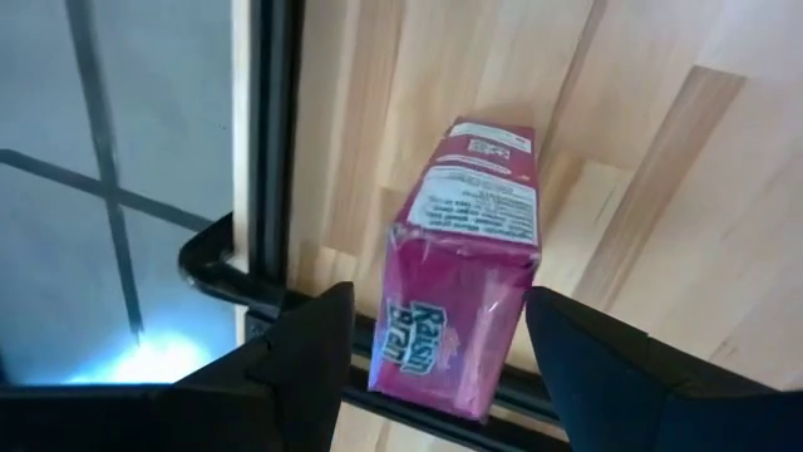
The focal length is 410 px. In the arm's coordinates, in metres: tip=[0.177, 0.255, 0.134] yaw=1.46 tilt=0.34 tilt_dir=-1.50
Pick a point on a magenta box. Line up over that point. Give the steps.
Magenta box: pixel (463, 270)
Spot straight below the gripper: (442, 301)
Error right in the image ~ 0.005 m
Error up in the image ~ 0.011 m
Image right, in the arm's axes = (cos(yaw), sin(yaw)) = (cos(1.46), sin(1.46)) = (0.111, 0.994)
Image up, in the arm's axes = (-sin(yaw), cos(yaw)) = (-0.994, 0.111)
Move = error right * image right + error up * image up = 0.005 * (0.111, 0.994) + 0.011 * (-0.994, 0.111) = (-0.010, 0.006) m
Target = tip + move = (0.177, 0.255) + (-0.010, 0.006) = (0.167, 0.261) m
Distance to move = sqrt((-0.010)**2 + 0.006**2) = 0.012 m
Lined up before moving (within 0.02 m)? 0.012 < 0.02, so yes
